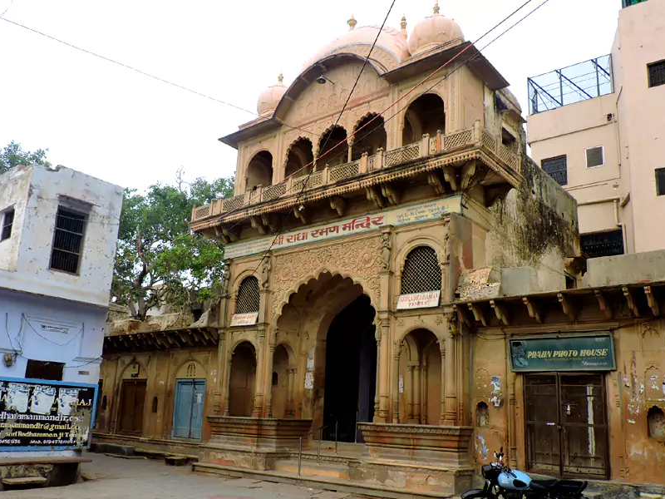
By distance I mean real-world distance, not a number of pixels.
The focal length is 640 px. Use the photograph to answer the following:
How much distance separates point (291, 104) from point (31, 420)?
11.2 meters

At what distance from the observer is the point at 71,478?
44.7ft

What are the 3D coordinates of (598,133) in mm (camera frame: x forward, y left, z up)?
(26798, -11010, 4797)

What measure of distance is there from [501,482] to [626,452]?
12.3ft

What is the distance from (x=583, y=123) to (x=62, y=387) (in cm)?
2276

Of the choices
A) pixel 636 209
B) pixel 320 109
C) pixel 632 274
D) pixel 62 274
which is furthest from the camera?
pixel 636 209

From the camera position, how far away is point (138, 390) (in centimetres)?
2267

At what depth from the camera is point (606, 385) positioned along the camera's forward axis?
1251cm

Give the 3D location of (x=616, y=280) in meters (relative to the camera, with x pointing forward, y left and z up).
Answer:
(12.82, -5.61, -0.62)

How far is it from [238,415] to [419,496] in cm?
765

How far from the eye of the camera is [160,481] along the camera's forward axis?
48.6 ft

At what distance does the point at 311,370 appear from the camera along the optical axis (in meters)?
18.5

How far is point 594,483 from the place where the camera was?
39.2 ft

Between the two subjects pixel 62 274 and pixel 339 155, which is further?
pixel 339 155

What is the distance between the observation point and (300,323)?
1884cm

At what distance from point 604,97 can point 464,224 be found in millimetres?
15370

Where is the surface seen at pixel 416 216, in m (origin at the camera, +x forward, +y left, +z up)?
(15.60, -2.04, 0.80)

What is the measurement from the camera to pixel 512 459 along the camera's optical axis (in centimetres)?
1316

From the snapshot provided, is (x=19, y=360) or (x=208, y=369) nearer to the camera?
(x=19, y=360)

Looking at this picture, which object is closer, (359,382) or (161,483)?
(161,483)

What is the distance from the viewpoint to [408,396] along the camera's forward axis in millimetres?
15602

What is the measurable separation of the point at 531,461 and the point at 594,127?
59.4 ft

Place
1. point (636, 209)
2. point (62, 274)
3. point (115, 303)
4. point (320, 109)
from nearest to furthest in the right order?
point (62, 274) → point (320, 109) → point (636, 209) → point (115, 303)
